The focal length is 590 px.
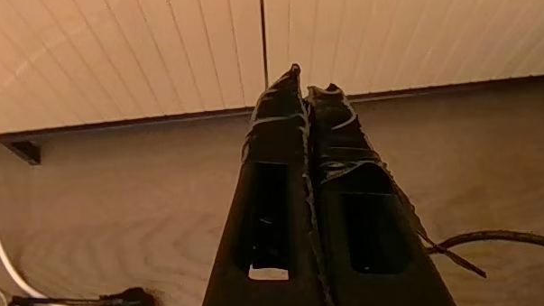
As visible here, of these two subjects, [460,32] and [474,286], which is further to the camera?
[474,286]

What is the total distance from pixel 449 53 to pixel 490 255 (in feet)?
1.924

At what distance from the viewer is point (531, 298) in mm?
1117

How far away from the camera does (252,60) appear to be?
656mm

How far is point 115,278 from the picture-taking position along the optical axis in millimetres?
1142

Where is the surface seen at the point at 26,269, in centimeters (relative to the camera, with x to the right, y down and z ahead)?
(-48.8, 23.1, 115.1)

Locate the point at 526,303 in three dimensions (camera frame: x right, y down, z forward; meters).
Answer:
(0.467, 0.276, 1.109)

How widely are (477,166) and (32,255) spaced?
2.926 ft

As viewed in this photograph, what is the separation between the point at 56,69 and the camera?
2.079ft

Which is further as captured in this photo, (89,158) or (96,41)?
(89,158)

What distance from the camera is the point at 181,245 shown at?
1.152 m

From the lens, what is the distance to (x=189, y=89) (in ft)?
2.343

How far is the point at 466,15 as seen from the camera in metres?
0.604

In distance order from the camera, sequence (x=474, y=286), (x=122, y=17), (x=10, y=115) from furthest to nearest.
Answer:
(x=474, y=286)
(x=10, y=115)
(x=122, y=17)

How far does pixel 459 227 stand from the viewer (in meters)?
1.129

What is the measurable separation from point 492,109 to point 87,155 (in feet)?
2.728

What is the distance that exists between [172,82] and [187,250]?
0.535 m

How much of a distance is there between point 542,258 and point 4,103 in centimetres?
96.8

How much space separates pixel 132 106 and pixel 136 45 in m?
0.160

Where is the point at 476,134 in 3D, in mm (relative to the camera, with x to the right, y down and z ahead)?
(405, -39, 1181)

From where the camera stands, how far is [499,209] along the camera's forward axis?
1129 mm

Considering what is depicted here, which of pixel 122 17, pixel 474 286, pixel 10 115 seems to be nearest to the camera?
pixel 122 17
